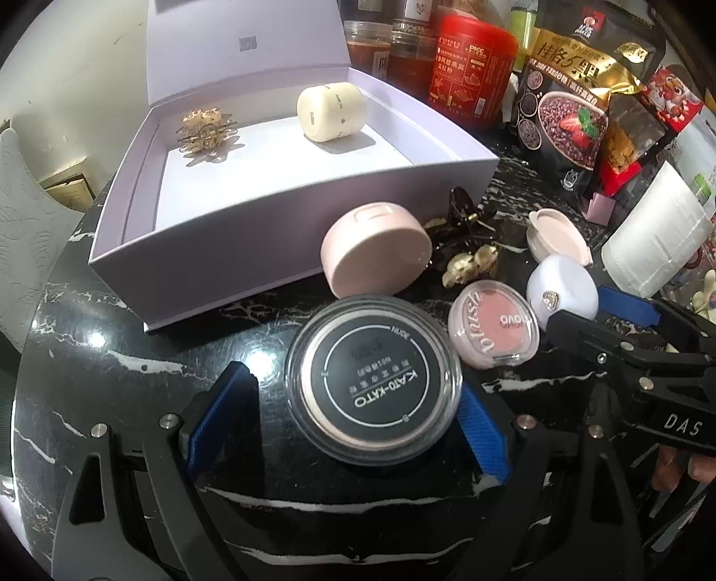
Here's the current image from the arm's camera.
[request] Which lies at a shorter distance from the camera: the open lilac box seen at (278,233) or the gold ornament seen at (206,132)?
A. the gold ornament
B. the open lilac box
[reply] B.
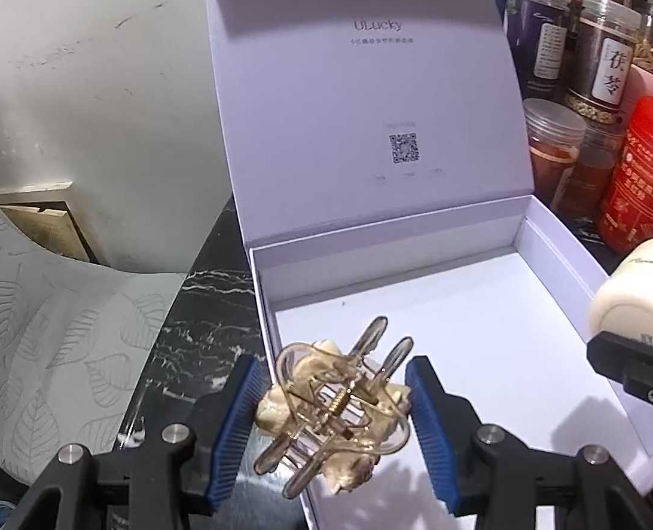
[request] Which lies at a shorter distance from the camera: point (37,108) or the open lilac box seen at (472,342)?
A. point (37,108)
B. the open lilac box seen at (472,342)
[reply] B.
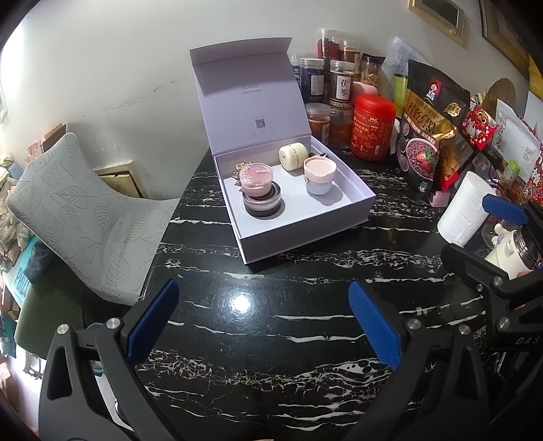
[request] Which lies at a shorter distance from the camera: the pink-lidded pot seen at (319,176) or the lavender gift box seen at (305,224)?
A. the lavender gift box
B. the pink-lidded pot
[reply] A.
